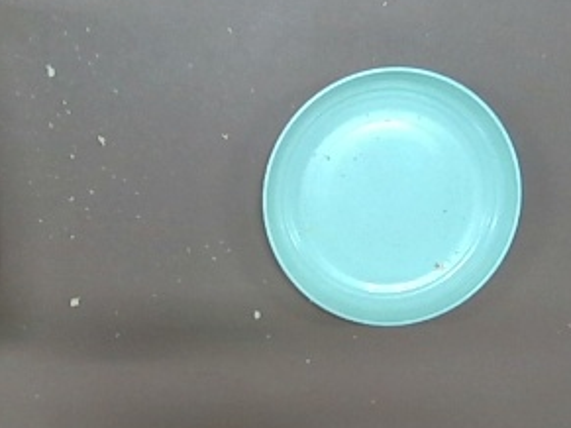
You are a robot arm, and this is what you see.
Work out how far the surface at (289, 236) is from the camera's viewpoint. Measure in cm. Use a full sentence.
The surface at (289, 236) lies at roughly 60.1 centimeters from the camera.
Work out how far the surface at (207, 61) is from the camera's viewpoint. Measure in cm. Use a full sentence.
The surface at (207, 61) lies at roughly 59.9 centimeters from the camera.
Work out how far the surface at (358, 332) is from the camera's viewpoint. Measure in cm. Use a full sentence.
The surface at (358, 332) lies at roughly 62.5 centimeters from the camera.
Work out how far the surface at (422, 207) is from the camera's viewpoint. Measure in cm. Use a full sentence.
The surface at (422, 207) lies at roughly 60.9 centimeters from the camera.
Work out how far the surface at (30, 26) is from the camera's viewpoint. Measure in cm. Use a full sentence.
The surface at (30, 26) lies at roughly 59.3 centimeters from the camera.
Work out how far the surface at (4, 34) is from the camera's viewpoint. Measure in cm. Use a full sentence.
The surface at (4, 34) lies at roughly 59.4 centimeters from the camera.
